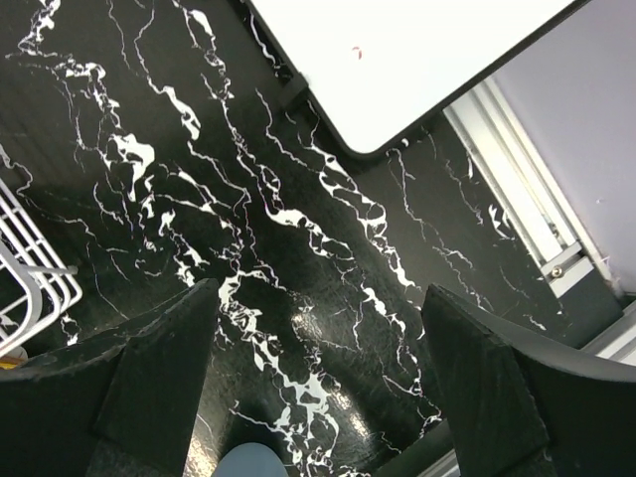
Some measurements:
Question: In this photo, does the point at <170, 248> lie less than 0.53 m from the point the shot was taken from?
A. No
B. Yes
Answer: B

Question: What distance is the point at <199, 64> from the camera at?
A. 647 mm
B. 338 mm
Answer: B

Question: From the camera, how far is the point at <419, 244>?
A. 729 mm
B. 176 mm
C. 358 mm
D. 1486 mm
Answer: C

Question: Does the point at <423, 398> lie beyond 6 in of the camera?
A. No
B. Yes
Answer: B

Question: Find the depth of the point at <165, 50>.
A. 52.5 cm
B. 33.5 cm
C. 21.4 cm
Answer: B

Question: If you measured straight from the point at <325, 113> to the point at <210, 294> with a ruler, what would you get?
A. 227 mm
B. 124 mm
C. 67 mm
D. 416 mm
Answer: A

